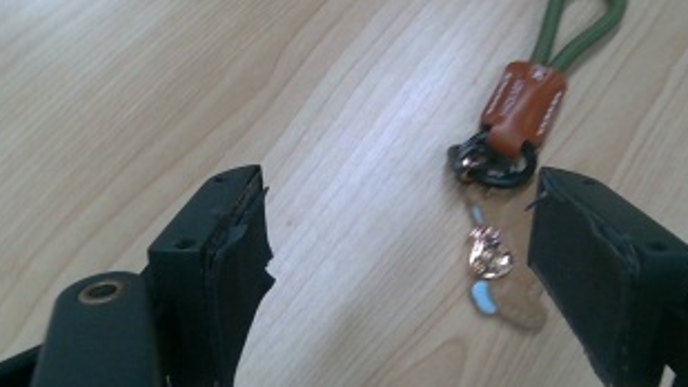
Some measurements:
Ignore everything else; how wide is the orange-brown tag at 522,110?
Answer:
25 millimetres
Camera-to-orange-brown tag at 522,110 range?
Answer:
187 millimetres
